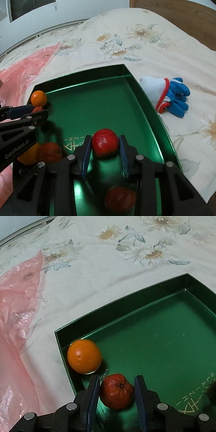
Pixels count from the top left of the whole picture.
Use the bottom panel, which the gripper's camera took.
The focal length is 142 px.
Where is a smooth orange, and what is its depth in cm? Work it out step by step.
Position in the image: (84, 356)
Edges: (67, 356), (102, 356)
Apparent span = 102 − 67 = 35 px
Physical span ≈ 3.7 cm
Distance = focal length × physical span ÷ apparent span = 142 × 3.7 ÷ 35 = 15.0 cm
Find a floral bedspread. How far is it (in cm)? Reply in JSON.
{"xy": [138, 234], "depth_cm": 32.8}
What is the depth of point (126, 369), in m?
0.157
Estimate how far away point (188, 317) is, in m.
0.181
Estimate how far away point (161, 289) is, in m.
0.192
